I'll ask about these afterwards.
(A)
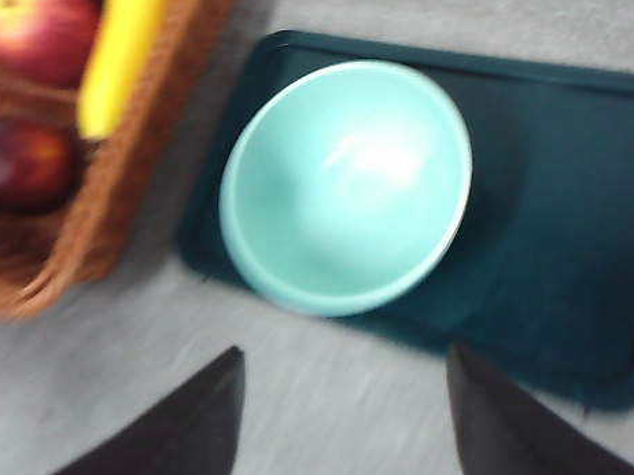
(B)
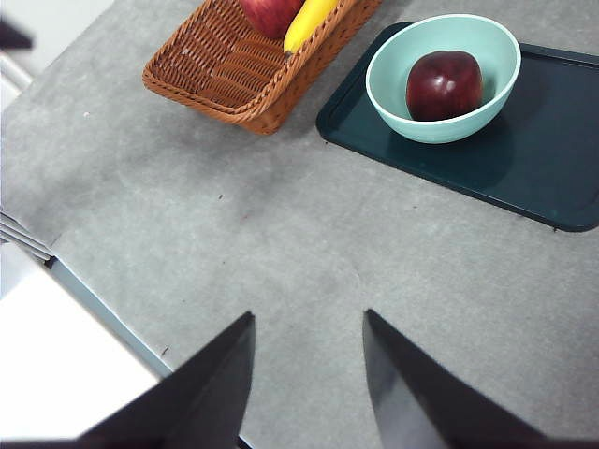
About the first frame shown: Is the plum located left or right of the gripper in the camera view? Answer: left
